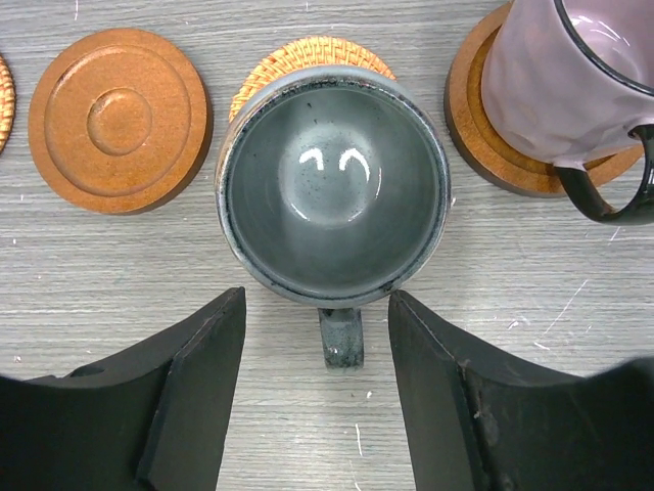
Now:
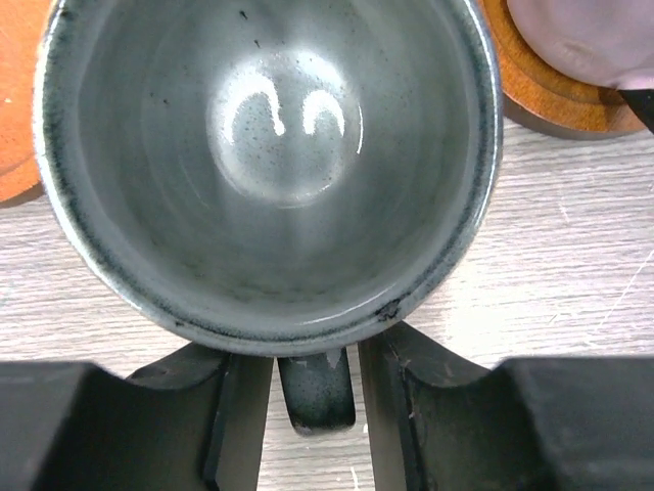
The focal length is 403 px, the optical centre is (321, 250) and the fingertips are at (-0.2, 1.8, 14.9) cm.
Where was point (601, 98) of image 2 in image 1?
[546, 170]
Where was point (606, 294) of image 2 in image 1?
[551, 309]
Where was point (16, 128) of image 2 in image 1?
[147, 162]
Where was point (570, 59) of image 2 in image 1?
[522, 144]
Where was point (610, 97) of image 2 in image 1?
[552, 170]
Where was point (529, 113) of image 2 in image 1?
[496, 176]
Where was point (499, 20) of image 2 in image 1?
[478, 114]
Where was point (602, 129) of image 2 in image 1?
[546, 191]
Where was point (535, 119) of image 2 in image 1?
[500, 181]
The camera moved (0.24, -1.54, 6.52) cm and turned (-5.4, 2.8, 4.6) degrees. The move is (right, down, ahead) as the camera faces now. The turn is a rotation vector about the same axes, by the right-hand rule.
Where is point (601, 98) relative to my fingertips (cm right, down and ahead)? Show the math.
Same point in image 1: (546, 170)
Lens distortion: small
Corrected for the turn = (546, 170) rotated by (5.4, -2.8, -4.6) degrees = (518, 115)
Shift in x = 518 - 601 = -83 px
Pixels from centre = 518 - 321 = 197 px
Depth = (focal length * move right - pixels from centre * move ahead) / shift = (403 * 0.24 - 197 * 6.52) / (-83) = (96.72 - 1284.44) / (-83) = -1187.72 / (-83) = 14.3 cm
Right of the camera = (x - centre x) * depth / focal length = (601 - 321) * 14.3 / 403 = 9.9 cm
Down from the camera = (y - centre y) * depth / focal length = (98 - 250) * 14.3 / 403 = -5.4 cm
Offset = (right, down, depth) - fingertips = (9.9, -5.4, 14.3) - (-0.2, 1.8, 14.9) = (10.1, -7.2, -0.6) cm
Between the fingers? no
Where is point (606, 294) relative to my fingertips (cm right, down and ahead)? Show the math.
Same point in image 1: (551, 309)
Lens distortion: small
Corrected for the turn = (551, 309) rotated by (5.4, -2.8, -4.6) degrees = (526, 252)
Shift in x = 526 - 606 = -80 px
Pixels from centre = 526 - 321 = 205 px
Depth = (focal length * move right - pixels from centre * move ahead) / shift = (403 * 0.24 - 205 * 6.52) / (-80) = (96.72 - 1336.6) / (-80) = -1239.88 / (-80) = 15.5 cm
Right of the camera = (x - centre x) * depth / focal length = (606 - 321) * 15.5 / 403 = 11.0 cm
Down from the camera = (y - centre y) * depth / focal length = (294 - 250) * 15.5 / 403 = 1.7 cm
Offset = (right, down, depth) - fingertips = (11.0, 1.7, 15.5) - (-0.2, 1.8, 14.9) = (11.2, -0.1, 0.6) cm
Between the fingers? no
